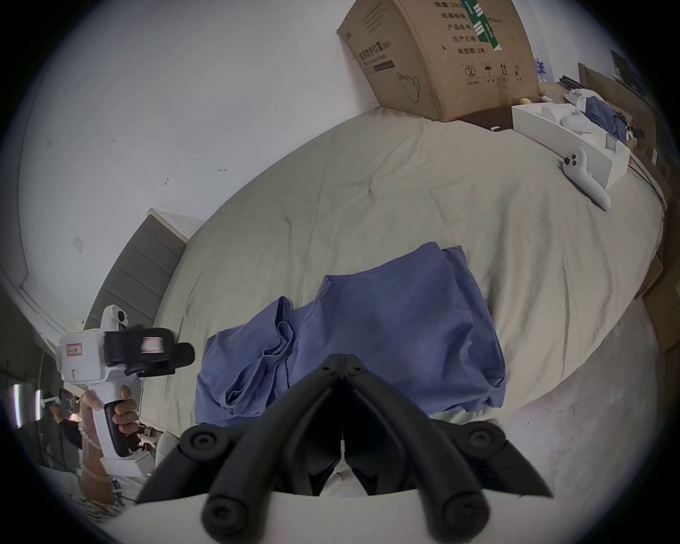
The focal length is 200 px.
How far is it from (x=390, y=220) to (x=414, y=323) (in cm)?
16.9

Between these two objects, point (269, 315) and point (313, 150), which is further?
point (313, 150)

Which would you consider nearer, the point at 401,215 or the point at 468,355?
the point at 468,355

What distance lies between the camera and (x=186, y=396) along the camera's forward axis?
0.998 feet

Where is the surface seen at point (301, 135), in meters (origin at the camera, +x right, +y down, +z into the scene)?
(-0.200, -0.721, 0.890)

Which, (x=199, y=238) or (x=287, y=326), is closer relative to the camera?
(x=287, y=326)

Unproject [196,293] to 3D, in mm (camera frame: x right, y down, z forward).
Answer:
(-450, 67, 528)

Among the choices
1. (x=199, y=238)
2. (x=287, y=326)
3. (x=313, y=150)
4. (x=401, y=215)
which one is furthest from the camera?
(x=199, y=238)

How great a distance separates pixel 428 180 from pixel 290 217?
0.32m

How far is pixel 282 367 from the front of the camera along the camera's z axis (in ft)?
0.77

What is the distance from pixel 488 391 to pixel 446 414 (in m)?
0.04

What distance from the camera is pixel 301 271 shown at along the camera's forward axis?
0.33 metres

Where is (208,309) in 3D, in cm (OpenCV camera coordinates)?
(-32.8, 9.2, 43.1)

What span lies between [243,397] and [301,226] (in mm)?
328

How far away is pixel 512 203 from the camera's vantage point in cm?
20.6

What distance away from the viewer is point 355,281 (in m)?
0.26

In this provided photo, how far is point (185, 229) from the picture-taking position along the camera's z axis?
1120mm

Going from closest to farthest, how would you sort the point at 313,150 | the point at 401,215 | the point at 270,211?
the point at 401,215 < the point at 270,211 < the point at 313,150

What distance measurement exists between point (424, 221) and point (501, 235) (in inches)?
4.31

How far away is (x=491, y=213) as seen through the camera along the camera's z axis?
218 millimetres

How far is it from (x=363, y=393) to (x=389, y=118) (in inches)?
33.30

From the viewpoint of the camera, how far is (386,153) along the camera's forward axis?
17.04 inches

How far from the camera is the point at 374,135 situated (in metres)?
0.55
